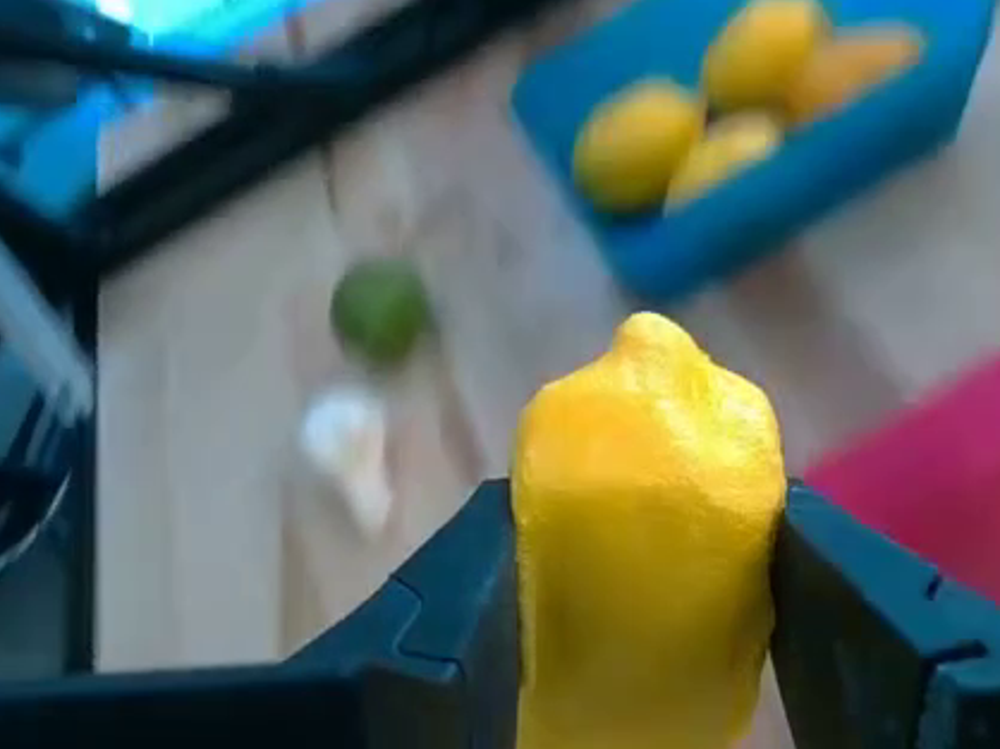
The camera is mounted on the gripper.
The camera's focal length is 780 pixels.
Query: If I stand where the camera is, which way do I move my hand to go from the green fruit at x=379, y=307 to the yellow lemon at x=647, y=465, right or left?
Result: right
Query: In image coordinates where x increases rightward, what sign, negative or positive, does the horizontal displacement from the green fruit at x=379, y=307 to the yellow lemon have?
Result: positive
Query: If the image is covered over from the bottom upward, is the yellow lemon hidden before the green fruit at x=379, y=307?
Result: yes
Query: If the photo were flipped upside down, which of the green fruit at x=379, y=307 or the yellow lemon would end up nearer the top edge?
Result: the yellow lemon
Query: With one ping from a sonar on the camera, would it pick up the echo off the yellow lemon after the one off the green fruit at x=379, y=307?
Result: no
